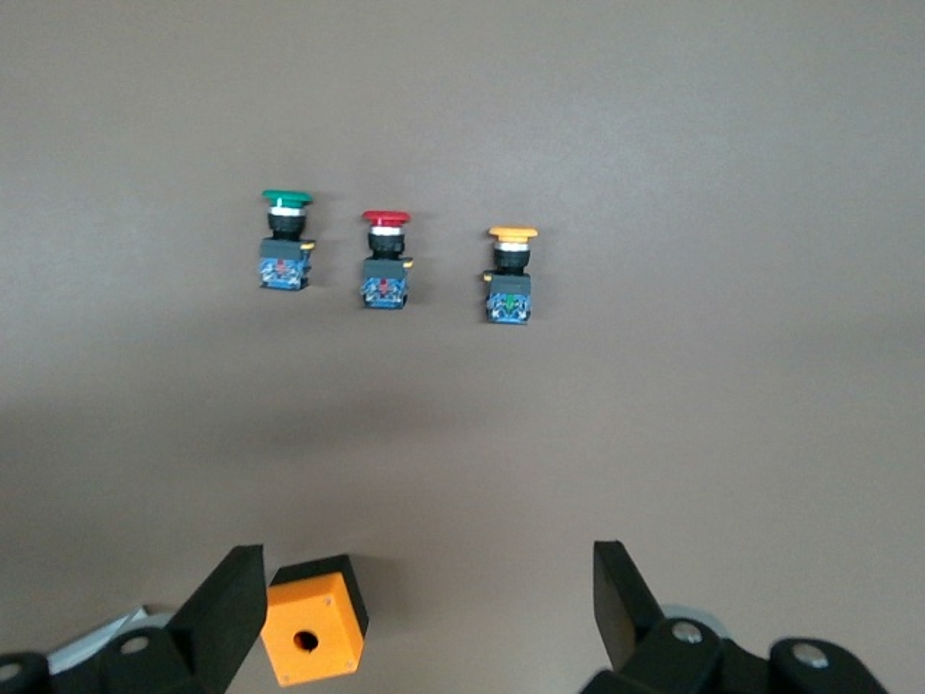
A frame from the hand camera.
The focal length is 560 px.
In the wrist cam view, is the orange box @ 312,635 up or down from where the gripper points, and by how much?
231 millimetres down in the wrist view.

Along the gripper's pointing direction, how far is the fingertip plane from the orange box @ 312,635?
Around 305 millimetres forward.

Left or right: which way must the jaws travel to line up with the orange box @ 312,635?
The orange box @ 312,635? left.

